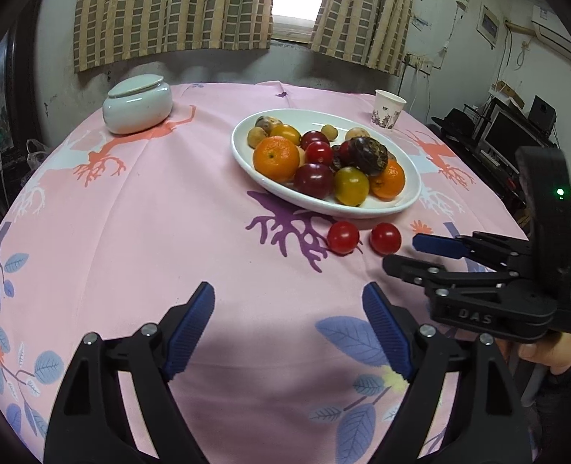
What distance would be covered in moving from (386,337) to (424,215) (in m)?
0.238

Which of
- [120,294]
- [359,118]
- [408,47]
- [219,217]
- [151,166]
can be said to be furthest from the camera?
[408,47]

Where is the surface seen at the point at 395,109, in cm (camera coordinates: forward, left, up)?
(38.6, -23.1, 25.6)

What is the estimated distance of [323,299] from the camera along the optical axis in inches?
6.78

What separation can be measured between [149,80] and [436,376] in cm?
47.0

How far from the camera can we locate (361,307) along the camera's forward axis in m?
0.171

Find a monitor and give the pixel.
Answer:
(510,138)

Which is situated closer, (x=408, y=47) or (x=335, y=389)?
(x=335, y=389)

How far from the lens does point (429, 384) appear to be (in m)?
0.047

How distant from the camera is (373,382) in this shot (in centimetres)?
13.0

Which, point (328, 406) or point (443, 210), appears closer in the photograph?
point (328, 406)

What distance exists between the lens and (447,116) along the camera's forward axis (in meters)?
0.977

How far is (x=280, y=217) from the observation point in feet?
0.701

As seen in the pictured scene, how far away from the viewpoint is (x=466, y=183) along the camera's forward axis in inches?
13.23

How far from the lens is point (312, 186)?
0.683 feet

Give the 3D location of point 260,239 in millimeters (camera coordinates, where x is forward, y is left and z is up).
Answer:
(200, 22, -7)

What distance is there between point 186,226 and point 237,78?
95.2 cm

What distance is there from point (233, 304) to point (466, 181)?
0.469 metres
